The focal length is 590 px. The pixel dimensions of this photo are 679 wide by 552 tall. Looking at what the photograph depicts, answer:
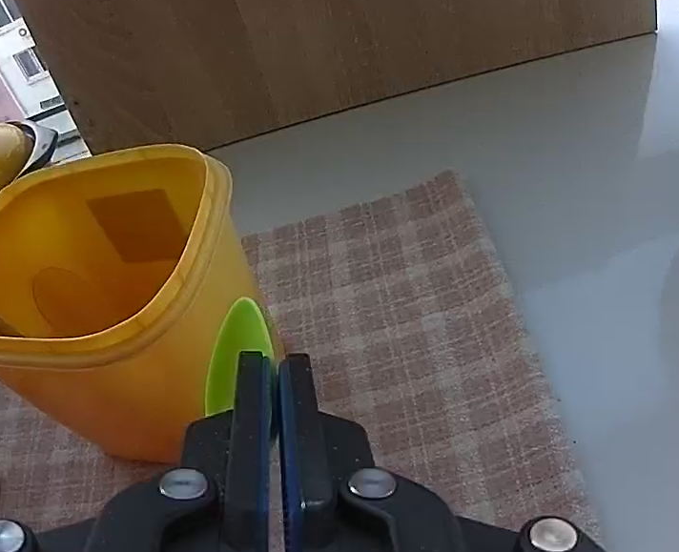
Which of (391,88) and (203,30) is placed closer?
(203,30)

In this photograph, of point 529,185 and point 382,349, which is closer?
point 382,349

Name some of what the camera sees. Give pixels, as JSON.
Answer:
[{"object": "green spoon", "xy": [229, 353]}]

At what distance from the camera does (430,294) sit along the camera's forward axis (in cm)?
35.0

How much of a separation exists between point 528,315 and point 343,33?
10.69 inches

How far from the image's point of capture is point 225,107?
0.479 m

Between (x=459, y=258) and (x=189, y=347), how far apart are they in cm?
19.5

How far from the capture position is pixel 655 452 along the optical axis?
10.01 inches

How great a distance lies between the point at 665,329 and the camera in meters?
0.295

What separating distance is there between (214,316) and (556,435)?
0.176m

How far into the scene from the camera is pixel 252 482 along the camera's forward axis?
0.084m

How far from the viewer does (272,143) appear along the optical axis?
1.608 ft

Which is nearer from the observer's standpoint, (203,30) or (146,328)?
(146,328)

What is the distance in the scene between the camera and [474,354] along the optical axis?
1.042 feet

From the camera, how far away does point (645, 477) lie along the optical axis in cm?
24.9

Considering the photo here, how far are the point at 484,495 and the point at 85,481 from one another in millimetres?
226

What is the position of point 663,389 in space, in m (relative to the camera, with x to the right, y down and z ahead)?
(0.172, 0.063, 0.273)

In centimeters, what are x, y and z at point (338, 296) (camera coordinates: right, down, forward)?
(-0.1, 1.3, 36.5)
